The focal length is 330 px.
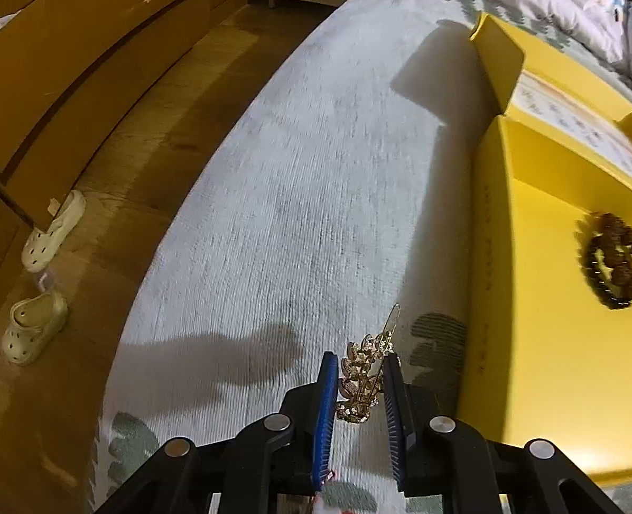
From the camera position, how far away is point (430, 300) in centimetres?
17.6

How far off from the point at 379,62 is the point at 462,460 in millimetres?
338

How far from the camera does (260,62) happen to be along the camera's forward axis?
0.962 m

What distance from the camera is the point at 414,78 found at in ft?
0.898

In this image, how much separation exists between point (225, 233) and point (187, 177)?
63.0cm

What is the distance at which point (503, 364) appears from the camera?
0.120 meters

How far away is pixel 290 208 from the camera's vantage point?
0.675ft

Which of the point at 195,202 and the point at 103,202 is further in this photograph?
the point at 103,202

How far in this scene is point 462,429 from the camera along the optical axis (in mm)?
68

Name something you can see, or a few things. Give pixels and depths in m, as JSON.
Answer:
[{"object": "open yellow box", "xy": [540, 359], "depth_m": 0.164}, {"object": "gold jewelled hair clip", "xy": [365, 370], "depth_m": 0.122}]

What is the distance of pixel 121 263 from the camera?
645mm

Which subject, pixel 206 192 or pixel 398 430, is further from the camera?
pixel 206 192

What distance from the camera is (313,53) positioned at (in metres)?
0.308

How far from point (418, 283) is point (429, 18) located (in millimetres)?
417

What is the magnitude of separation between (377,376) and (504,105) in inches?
8.75

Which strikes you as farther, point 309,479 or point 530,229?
point 530,229

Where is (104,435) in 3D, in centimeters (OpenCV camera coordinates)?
(-14.1, 10.9, 15.4)

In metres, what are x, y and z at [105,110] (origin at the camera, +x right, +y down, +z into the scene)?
(-0.517, -0.358, 0.611)
